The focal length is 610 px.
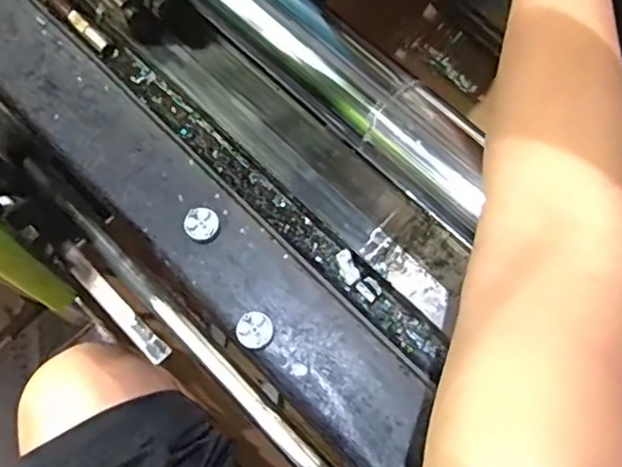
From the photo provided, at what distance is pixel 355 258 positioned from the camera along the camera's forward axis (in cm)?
52.5

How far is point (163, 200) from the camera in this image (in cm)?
55.6

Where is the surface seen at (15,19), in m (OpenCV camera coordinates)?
(-0.304, -0.220, 0.632)

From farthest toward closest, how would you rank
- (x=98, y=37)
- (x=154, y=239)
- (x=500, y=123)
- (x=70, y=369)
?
(x=98, y=37)
(x=154, y=239)
(x=70, y=369)
(x=500, y=123)

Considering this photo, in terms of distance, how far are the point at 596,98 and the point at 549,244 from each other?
0.272ft

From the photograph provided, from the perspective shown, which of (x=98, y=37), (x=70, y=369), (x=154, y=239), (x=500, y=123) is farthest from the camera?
(x=98, y=37)

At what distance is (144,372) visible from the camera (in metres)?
0.51

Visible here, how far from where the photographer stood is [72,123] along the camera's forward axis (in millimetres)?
589

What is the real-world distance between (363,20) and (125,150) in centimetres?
36.2

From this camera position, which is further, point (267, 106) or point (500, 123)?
point (267, 106)

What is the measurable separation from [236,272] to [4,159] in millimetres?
204

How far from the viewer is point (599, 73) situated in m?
0.31

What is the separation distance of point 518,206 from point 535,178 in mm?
16

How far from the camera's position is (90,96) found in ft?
1.96

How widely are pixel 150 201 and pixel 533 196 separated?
0.36m

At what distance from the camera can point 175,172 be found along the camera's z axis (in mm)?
567

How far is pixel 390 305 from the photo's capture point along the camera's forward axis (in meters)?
0.52

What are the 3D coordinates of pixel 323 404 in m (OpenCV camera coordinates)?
(0.010, 0.138, 0.496)

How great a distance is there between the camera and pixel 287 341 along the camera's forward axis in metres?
0.51

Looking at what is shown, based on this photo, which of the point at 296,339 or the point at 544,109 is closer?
the point at 544,109

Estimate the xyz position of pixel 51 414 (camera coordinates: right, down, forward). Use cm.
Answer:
(-19.9, 13.9, 47.1)

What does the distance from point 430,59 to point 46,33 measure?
20.14 inches
